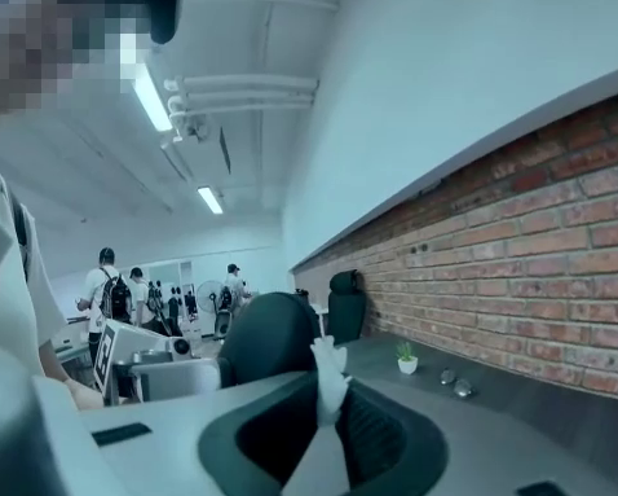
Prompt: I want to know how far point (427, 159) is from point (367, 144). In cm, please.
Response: 41.5 centimeters.

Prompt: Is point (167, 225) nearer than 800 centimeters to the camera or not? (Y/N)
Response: Y.

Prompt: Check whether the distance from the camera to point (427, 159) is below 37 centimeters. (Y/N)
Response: N.

